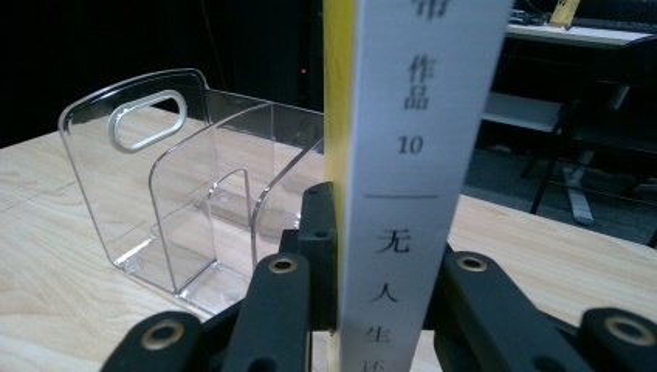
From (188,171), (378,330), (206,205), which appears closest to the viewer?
(378,330)

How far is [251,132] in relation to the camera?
0.303 metres

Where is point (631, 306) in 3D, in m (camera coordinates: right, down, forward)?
(0.266, 0.106, 0.294)

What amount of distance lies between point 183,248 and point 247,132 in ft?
0.363

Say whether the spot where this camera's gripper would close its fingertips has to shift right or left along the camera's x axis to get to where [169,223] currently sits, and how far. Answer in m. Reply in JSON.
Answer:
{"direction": "left", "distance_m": 0.121}

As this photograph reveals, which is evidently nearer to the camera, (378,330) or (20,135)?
(378,330)

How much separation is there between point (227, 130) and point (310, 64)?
1.342 meters

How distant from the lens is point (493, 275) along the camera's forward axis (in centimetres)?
6.8

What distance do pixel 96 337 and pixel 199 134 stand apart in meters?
0.166

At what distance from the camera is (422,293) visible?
0.217ft

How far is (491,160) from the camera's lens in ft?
6.391

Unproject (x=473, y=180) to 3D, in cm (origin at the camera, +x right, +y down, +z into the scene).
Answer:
(76.6, -2.7, 177.1)

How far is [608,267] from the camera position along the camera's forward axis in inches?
13.11

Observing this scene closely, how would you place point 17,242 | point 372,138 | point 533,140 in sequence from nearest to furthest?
point 372,138, point 17,242, point 533,140

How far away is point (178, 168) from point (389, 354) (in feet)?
0.666

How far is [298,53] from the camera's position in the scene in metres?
1.492

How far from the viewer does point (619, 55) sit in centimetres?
109.9

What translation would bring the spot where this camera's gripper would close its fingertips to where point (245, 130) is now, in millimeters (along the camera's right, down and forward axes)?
(-81, -55, 184)

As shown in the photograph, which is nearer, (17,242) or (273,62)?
(17,242)

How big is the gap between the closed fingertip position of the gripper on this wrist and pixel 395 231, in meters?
0.055

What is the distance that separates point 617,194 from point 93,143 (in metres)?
2.137

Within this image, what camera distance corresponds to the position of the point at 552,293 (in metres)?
0.301

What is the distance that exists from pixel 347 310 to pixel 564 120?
1.632m

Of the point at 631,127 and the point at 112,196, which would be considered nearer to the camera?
the point at 112,196

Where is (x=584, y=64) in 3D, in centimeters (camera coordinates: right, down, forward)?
(116.1, -54.9, 151.0)

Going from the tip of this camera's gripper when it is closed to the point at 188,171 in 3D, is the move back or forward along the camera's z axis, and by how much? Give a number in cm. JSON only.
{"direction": "forward", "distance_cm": 13.1}

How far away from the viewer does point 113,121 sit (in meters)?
0.260
